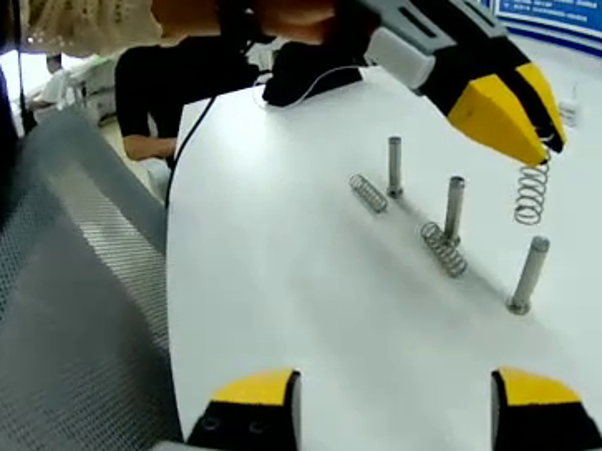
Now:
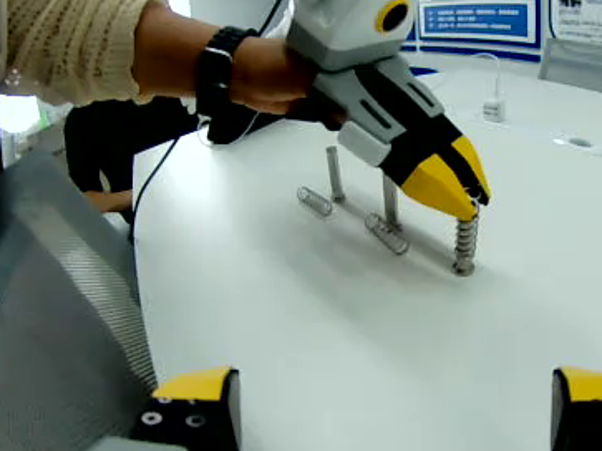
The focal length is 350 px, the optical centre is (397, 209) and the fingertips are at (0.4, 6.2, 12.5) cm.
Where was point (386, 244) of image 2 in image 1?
[442, 259]
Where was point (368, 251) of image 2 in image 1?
[421, 263]
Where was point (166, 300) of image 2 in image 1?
[194, 286]
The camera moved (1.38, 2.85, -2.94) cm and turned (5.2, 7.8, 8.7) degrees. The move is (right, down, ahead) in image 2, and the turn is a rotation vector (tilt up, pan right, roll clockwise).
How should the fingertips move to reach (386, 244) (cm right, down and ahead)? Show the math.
Match in image 1: (442, 259)
Lens distortion: small
Corrected for the turn = (442, 259) rotated by (-5.2, -7.8, -8.7) degrees = (404, 287)
Disparity in y = 287 - 244 = 43 px
Pixels from centre = 287 - 209 = 78 px
Depth = (focal length * move down - pixels from centre * move ahead) / disparity = (350 * 2.85 - 78 * (-2.94)) / 43 = (997.5 - (-229.32)) / 43 = 1226.82 / 43 = 28.5 cm
Right of the camera = (x - centre x) * depth / focal length = (386 - 397) * 28.5 / 350 = -0.9 cm
Down from the camera = (y - centre y) * depth / focal length = (244 - 209) * 28.5 / 350 = 2.9 cm
Offset = (right, down, depth) - fingertips = (-0.9, 2.9, 28.5) - (0.4, 6.2, 12.5) = (-1.3, -3.3, 16.0) cm
Between the fingers? no
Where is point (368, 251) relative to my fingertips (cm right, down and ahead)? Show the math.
Match in image 1: (421, 263)
Lens distortion: small
Corrected for the turn = (421, 263) rotated by (-5.2, -7.8, -8.7) degrees = (384, 295)
Disparity in y = 295 - 251 = 44 px
Pixels from centre = 295 - 209 = 86 px
Depth = (focal length * move down - pixels from centre * move ahead) / disparity = (350 * 2.85 - 86 * (-2.94)) / 44 = (997.5 - (-252.84)) / 44 = 1250.34 / 44 = 28.4 cm
Right of the camera = (x - centre x) * depth / focal length = (368 - 397) * 28.4 / 350 = -2.4 cm
Down from the camera = (y - centre y) * depth / focal length = (251 - 209) * 28.4 / 350 = 3.4 cm
Offset = (right, down, depth) - fingertips = (-2.4, 3.4, 28.4) - (0.4, 6.2, 12.5) = (-2.8, -2.8, 15.9) cm
Between the fingers? no
